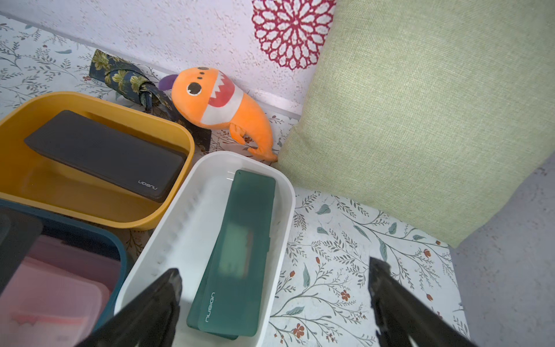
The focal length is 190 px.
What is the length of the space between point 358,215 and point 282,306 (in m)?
0.215

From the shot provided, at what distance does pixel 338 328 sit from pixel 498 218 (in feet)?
1.252

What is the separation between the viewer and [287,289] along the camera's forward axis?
0.302 meters

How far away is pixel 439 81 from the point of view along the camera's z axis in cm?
24.0

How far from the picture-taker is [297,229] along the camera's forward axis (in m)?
0.353

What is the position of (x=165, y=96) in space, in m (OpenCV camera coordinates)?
(-0.209, -0.129, 0.368)

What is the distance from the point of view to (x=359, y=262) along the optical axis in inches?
13.66

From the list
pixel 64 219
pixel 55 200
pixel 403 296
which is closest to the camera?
pixel 403 296

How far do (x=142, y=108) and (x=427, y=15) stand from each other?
19.15 inches

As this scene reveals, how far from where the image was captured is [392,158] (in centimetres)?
29.1

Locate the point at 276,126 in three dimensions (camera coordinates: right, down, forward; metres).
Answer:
(0.003, -0.096, 0.459)

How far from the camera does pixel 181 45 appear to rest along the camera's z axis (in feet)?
1.489

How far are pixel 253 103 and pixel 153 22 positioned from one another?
292 millimetres

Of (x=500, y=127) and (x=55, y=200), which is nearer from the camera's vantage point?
(x=500, y=127)

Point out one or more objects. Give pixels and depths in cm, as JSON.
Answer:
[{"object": "orange plush fish", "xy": [216, 99], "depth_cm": 34.4}, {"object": "yellow tub", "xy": [89, 207], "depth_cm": 29.1}, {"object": "black case", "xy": [101, 156], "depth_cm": 27.8}, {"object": "pale green cushion", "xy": [420, 119], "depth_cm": 26.1}, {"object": "folded floral cloth", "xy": [120, 72], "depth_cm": 37.5}, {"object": "white tub", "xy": [186, 228], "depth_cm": 30.7}]

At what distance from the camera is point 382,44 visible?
24.2 centimetres

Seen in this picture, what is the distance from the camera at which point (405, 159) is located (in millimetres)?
288

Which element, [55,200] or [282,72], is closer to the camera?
[55,200]
